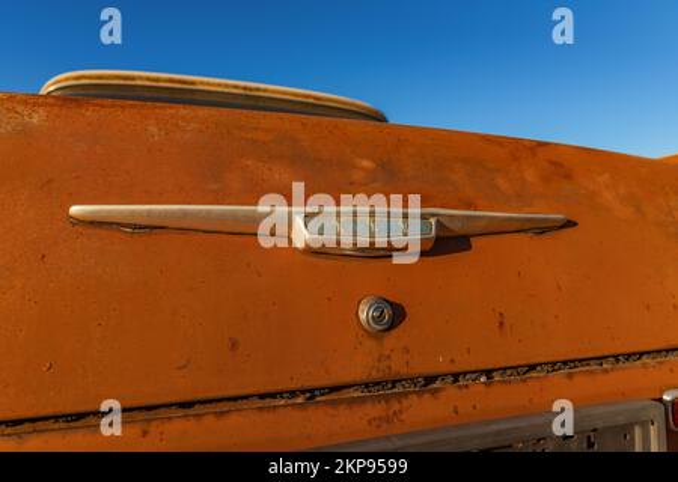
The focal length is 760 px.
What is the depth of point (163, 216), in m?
0.665
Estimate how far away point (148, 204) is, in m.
0.672
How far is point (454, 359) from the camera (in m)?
0.720
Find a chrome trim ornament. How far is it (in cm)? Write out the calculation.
Pixel: (323, 223)
Endpoints: (70, 214), (558, 228)
Span in pixels = √((558 - 70)² + (228 - 214)²) = 488 px
Real span ≈ 45.0 cm
Depth = focal length · real span / span in pixels = 760 · 45.0 / 488 = 70.1 cm
